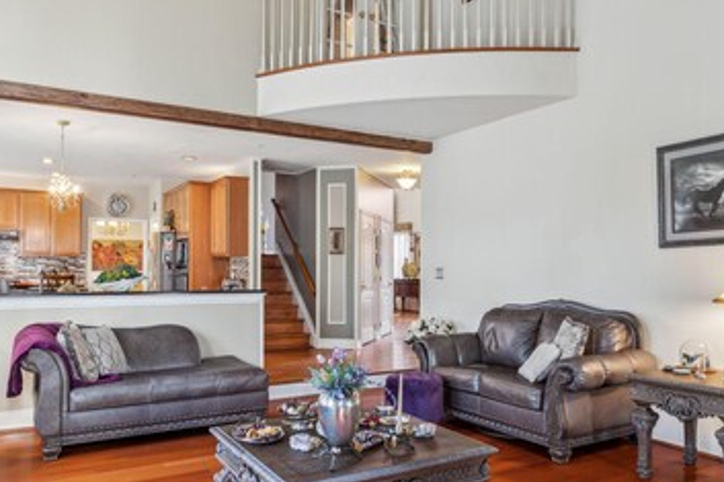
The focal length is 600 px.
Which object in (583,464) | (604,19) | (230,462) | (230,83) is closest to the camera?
(230,462)

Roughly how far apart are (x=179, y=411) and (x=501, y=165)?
372cm

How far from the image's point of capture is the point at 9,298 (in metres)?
4.82

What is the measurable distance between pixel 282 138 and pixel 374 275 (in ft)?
11.9

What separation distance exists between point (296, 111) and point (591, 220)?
2.80m

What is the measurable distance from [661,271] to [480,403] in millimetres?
1672

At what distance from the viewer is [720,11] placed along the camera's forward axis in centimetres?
406

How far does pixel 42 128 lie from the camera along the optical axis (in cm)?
604

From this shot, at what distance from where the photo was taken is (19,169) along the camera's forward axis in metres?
8.32

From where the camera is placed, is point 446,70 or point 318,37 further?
point 318,37

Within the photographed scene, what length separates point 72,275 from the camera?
9563 millimetres

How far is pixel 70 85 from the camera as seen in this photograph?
16.7ft

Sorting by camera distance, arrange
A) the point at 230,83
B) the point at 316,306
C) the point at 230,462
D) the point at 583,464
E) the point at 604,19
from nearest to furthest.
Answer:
the point at 230,462
the point at 583,464
the point at 604,19
the point at 230,83
the point at 316,306

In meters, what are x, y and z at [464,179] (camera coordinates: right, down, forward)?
(1.12, -0.66, 6.50)

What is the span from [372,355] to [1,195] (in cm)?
603

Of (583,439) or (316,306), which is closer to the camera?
(583,439)

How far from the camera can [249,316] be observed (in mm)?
5879

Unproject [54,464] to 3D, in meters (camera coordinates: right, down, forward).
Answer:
(-2.01, 1.47, 3.93)

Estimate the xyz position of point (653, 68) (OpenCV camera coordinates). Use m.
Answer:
(2.19, -1.29, 4.50)

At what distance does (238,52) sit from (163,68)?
745 mm

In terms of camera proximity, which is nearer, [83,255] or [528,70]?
[528,70]

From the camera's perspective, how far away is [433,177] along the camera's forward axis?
275 inches

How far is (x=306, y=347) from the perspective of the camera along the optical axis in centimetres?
812
